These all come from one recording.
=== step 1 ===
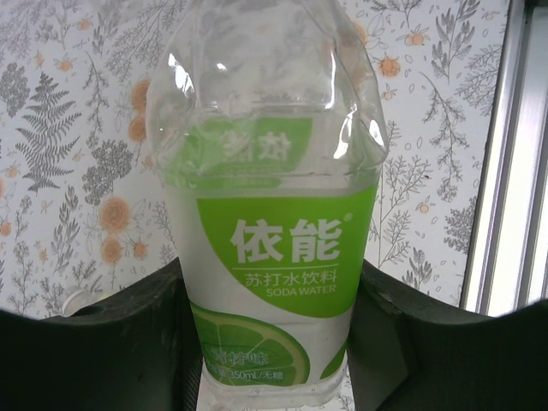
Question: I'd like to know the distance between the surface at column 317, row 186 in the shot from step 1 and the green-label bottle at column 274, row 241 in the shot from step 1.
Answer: 1.6 cm.

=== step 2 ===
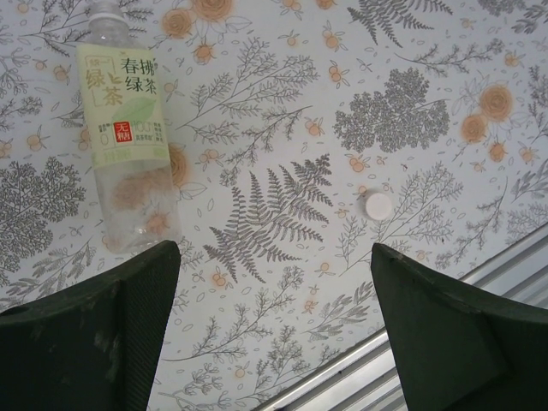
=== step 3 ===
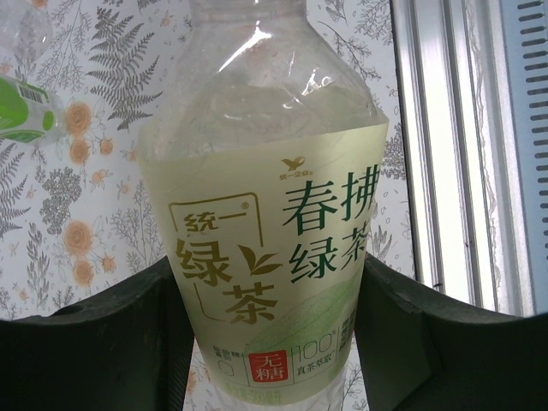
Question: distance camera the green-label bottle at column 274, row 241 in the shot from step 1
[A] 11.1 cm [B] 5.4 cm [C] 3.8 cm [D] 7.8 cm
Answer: [D] 7.8 cm

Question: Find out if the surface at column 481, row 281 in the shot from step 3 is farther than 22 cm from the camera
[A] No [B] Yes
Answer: [B] Yes

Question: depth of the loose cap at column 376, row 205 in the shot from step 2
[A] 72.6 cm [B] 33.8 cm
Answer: [B] 33.8 cm

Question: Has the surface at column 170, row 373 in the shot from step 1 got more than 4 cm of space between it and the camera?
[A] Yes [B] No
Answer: [A] Yes

